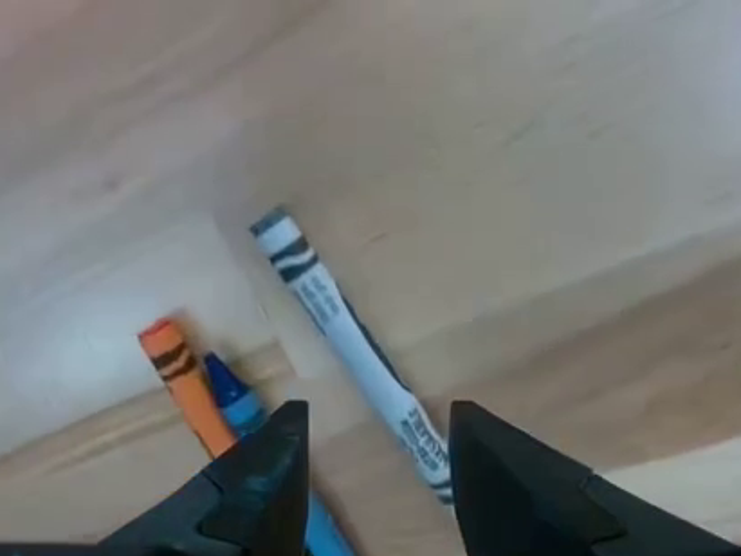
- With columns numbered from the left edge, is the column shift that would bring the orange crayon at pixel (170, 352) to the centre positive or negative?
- positive
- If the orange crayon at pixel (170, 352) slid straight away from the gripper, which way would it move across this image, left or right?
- left
